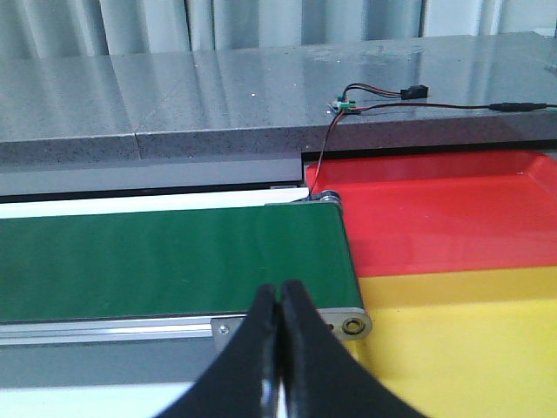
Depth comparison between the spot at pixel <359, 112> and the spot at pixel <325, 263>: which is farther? The spot at pixel <359, 112>
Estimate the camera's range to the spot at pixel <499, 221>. Roughly 51.1 centimeters
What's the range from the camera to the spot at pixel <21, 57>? Roughly 110.3 centimeters
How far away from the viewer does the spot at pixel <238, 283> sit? Roughly 34.3 centimeters
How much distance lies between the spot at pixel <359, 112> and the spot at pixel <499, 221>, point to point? Roughly 22.6 centimeters
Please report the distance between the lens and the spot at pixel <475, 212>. Roughly 53.2 centimeters
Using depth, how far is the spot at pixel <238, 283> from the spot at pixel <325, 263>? Roughly 7.4 centimeters
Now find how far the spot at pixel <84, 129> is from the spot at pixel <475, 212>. Roughly 54.0 centimeters
